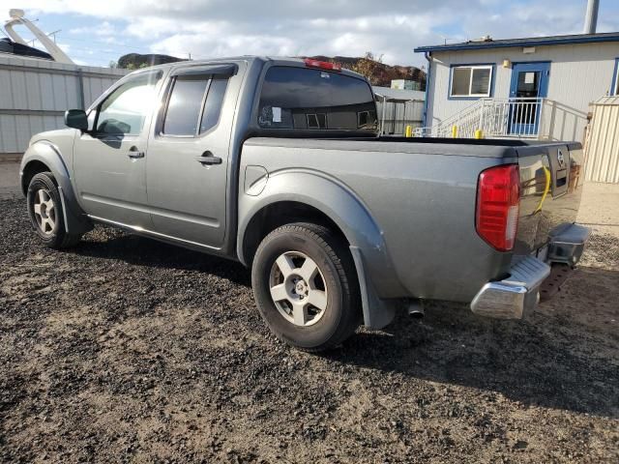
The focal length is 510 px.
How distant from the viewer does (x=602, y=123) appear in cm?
1288

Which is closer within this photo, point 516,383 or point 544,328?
point 516,383

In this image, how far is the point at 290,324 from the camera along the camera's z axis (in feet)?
11.5

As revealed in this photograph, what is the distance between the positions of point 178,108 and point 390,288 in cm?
239

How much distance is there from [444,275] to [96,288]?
3.18 metres

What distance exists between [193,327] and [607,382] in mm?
2803

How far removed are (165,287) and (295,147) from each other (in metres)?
2.02

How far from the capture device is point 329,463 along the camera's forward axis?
239 cm

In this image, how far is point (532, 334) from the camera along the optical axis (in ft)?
12.6

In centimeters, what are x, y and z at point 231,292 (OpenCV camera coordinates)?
(-69, 54, 455)

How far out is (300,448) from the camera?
2504 mm

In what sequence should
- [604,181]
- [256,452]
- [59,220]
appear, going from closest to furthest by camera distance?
[256,452], [59,220], [604,181]

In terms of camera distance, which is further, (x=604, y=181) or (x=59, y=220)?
(x=604, y=181)

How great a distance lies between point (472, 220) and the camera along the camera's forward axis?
2.70 metres

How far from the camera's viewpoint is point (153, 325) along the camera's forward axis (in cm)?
385

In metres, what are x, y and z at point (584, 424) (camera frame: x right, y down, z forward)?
(1.47, 1.03, 2.72)

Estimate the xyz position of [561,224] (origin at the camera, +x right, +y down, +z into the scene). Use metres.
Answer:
(1.80, -0.05, 3.66)

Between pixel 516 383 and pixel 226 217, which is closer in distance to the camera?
pixel 516 383

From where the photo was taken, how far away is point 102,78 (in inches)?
621

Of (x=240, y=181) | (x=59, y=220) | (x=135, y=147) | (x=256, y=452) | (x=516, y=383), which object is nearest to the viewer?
(x=256, y=452)

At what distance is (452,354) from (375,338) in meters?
0.54

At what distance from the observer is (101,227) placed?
678 centimetres

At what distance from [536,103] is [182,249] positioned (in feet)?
47.1
